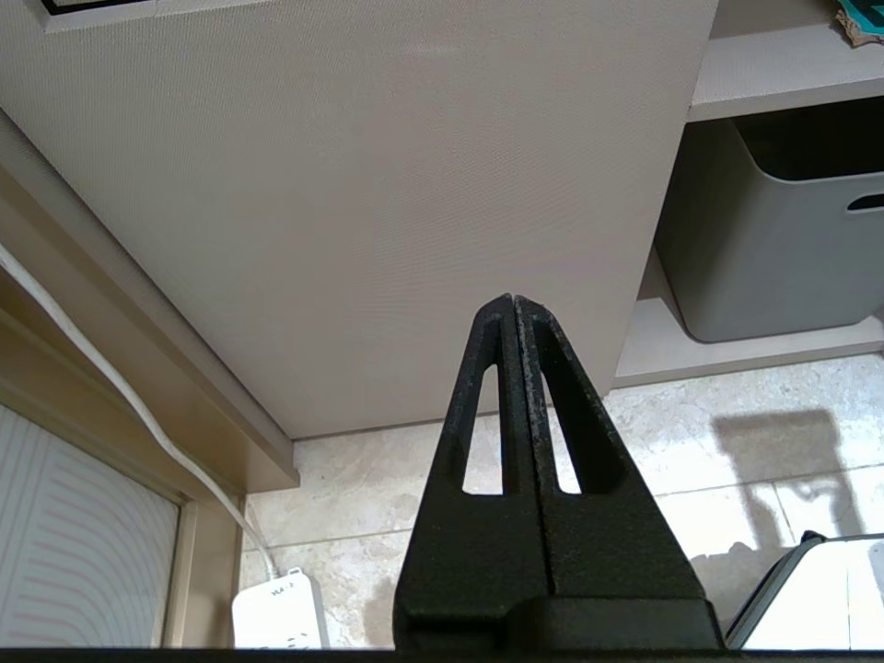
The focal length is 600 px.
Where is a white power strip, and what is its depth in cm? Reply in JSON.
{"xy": [279, 622], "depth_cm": 68.2}
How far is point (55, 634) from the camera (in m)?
0.472
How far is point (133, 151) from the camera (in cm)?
36.6
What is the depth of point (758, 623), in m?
0.424
